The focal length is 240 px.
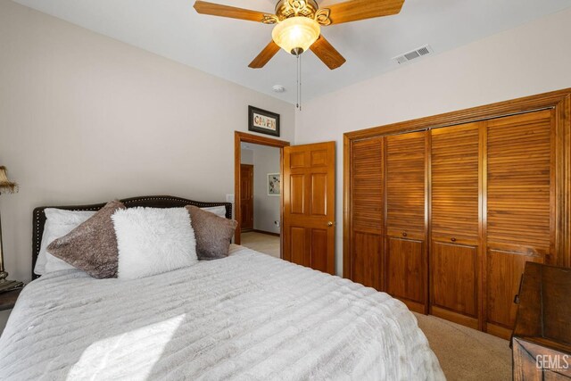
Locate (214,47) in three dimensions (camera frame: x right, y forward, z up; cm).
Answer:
(-69, 230, 138)

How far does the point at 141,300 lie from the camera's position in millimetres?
1208

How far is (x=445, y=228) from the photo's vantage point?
2.40m

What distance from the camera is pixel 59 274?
1541 millimetres

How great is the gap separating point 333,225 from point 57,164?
2.83 meters

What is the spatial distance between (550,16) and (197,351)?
10.7 feet

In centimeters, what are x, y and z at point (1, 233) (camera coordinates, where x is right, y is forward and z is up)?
(-197, 165, -30)

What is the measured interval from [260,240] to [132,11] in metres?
5.04

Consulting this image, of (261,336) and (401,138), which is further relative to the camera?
(401,138)

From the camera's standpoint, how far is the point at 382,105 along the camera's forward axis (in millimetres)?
2857

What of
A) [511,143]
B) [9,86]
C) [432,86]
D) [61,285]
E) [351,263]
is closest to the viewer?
[61,285]

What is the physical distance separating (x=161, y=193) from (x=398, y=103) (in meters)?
2.78

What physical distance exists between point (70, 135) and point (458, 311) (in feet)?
12.6

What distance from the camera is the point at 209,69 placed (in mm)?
2713

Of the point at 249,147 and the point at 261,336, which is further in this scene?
the point at 249,147

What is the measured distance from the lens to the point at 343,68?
268cm

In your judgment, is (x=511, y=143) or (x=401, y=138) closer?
(x=511, y=143)

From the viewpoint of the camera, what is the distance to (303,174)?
3467 mm

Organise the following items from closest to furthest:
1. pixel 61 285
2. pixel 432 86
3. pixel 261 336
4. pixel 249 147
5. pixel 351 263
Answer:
pixel 261 336 → pixel 61 285 → pixel 432 86 → pixel 351 263 → pixel 249 147

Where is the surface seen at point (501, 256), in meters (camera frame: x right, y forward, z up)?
(1.90, 2.09, -0.58)

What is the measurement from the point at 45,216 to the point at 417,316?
3.46 metres

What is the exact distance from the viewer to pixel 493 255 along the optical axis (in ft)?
7.00

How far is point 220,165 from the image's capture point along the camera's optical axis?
2943mm
